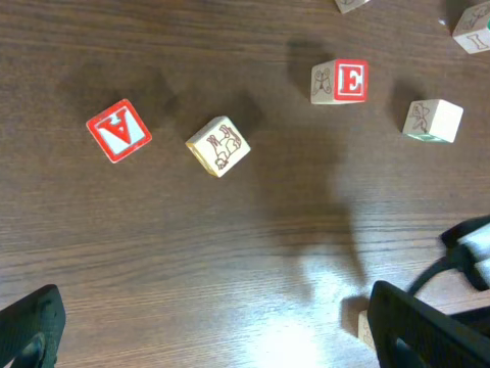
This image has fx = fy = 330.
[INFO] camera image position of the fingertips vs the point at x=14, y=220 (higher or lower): lower
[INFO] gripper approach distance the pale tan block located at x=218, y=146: 14.4 centimeters
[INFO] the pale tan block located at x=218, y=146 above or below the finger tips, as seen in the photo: above
